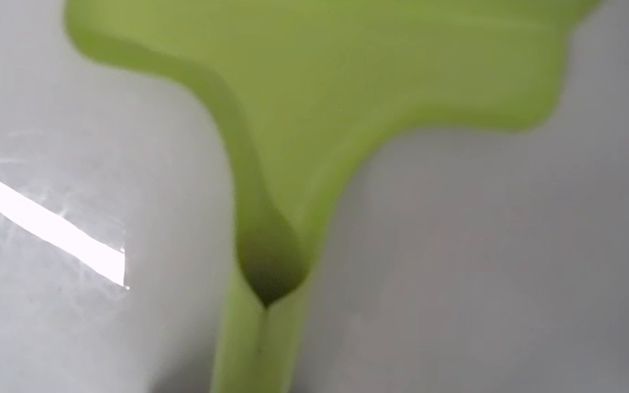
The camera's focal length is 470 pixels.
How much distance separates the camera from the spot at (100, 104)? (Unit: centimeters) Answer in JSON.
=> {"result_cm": 7.0}
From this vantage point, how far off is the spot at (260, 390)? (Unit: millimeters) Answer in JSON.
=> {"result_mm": 76}
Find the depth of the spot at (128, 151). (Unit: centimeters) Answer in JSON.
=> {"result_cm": 7.4}
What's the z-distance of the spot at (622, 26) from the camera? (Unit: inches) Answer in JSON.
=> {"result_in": 3.1}
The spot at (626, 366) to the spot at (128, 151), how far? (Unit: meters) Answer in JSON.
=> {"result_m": 0.098}
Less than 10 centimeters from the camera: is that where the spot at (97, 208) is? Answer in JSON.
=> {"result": true}
